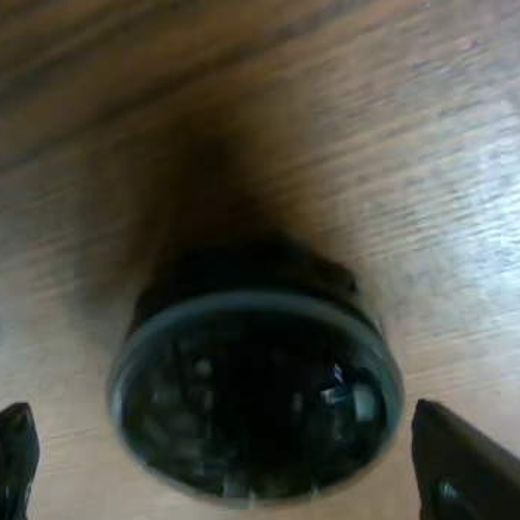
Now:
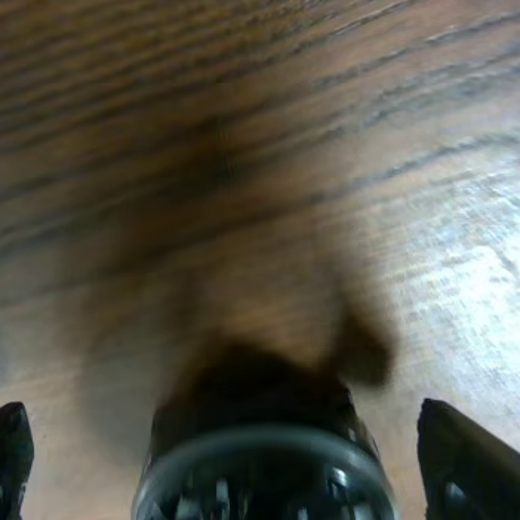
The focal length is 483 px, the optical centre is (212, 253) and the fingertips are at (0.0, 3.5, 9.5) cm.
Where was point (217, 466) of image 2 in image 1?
[200, 335]
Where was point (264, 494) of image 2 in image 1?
[249, 365]
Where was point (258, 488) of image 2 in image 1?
[242, 359]
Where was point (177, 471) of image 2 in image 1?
[154, 340]
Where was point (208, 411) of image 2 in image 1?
[190, 274]
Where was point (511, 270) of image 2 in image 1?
out of view
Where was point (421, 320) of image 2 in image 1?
[418, 185]
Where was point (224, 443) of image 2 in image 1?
[208, 307]
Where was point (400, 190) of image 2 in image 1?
[384, 16]
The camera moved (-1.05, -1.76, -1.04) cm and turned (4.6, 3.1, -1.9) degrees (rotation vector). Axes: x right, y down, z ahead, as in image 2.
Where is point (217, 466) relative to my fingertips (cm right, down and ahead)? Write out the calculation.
Match in image 1: (200, 335)
Lens distortion: small
Without the rotation = (200, 335) rotated by (-4.6, -3.1, 1.9) degrees = (170, 375)
Parallax in y = 375 - 466 = -91 px
Pixels from centre = 375 - 253 = 122 px
Depth = (focal length × move down - pixels from centre × move ahead) / parallax = (483 × (-1.76) - 122 × (-1.04)) / (-91) = (-850.08 - (-126.88)) / (-91) = -723.2 / (-91) = 7.9 cm
Right of the camera = (x - centre x) × depth / focal length = (217 - 212) × 7.9 / 483 = 0.1 cm
Down from the camera = (y - centre y) × depth / focal length = (466 - 253) × 7.9 / 483 = 3.5 cm
Offset = (right, down, depth) - fingertips = (0.1, 3.5, 7.9) - (0.0, 3.5, 9.5) = (0.1, 0.0, -1.6) cm
Between the fingers? yes
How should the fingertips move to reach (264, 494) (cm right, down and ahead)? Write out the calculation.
Match in image 1: (249, 365)
Lens distortion: small
Without the rotation = (249, 365) rotated by (-4.6, -3.1, 1.9) degrees = (219, 407)
Parallax in y = 407 - 494 = -87 px
Pixels from centre = 407 - 253 = 154 px
Depth = (focal length × move down - pixels from centre × move ahead) / parallax = (483 × (-1.76) - 154 × (-1.04)) / (-87) = (-850.08 - (-160.16)) / (-87) = -689.92 / (-87) = 7.9 cm
Right of the camera = (x - centre x) × depth / focal length = (264 - 212) × 7.9 / 483 = 0.9 cm
Down from the camera = (y - centre y) × depth / focal length = (494 - 253) × 7.9 / 483 = 3.9 cm
Offset = (right, down, depth) - fingertips = (0.9, 3.9, 7.9) - (0.0, 3.5, 9.5) = (0.9, 0.4, -1.6) cm
Between the fingers? yes
